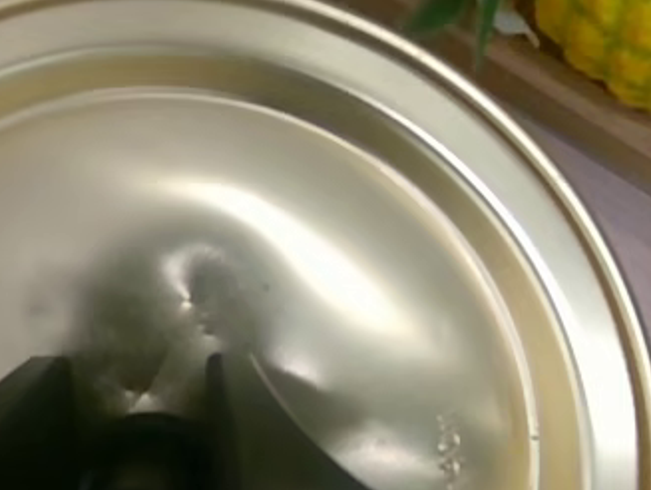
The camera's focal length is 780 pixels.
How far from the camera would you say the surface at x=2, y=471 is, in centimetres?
9.2 centimetres, roughly.
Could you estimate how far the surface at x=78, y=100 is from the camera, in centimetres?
Somewhere near 12.8 centimetres.
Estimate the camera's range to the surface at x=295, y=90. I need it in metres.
It's roughly 0.131 metres from the lens.
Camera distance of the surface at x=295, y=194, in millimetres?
Close to 136 millimetres.
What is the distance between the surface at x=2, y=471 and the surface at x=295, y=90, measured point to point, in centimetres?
About 7.5 centimetres.
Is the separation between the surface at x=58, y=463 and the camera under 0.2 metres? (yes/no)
yes
